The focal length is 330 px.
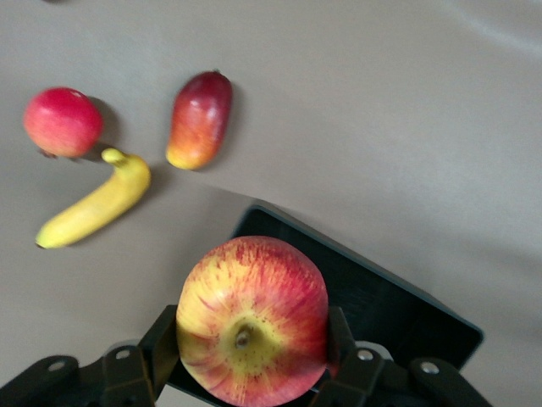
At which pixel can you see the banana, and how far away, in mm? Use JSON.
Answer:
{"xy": [96, 206], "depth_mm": 407}

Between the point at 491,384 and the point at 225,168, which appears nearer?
the point at 225,168

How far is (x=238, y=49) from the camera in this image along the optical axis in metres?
0.408

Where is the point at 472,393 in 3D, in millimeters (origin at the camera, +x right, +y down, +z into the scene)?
(56, 52, 92)

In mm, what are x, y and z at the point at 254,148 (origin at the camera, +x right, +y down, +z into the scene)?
(-25, -76, 432)

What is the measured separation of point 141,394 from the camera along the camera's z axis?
85 mm

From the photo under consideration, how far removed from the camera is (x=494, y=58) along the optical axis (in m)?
0.412

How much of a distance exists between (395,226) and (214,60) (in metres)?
0.326

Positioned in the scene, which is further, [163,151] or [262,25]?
[163,151]

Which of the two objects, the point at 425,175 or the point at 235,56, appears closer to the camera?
the point at 235,56

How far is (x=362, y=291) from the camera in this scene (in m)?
0.472

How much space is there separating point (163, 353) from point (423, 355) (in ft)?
1.409

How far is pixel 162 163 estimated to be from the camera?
1.426 ft

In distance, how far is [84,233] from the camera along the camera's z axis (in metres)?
0.420

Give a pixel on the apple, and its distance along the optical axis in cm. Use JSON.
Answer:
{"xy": [252, 319], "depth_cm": 13.4}

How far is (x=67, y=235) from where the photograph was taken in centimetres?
41.1

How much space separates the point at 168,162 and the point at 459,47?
400mm

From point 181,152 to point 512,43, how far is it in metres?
0.432

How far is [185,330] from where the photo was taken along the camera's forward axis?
0.136 metres
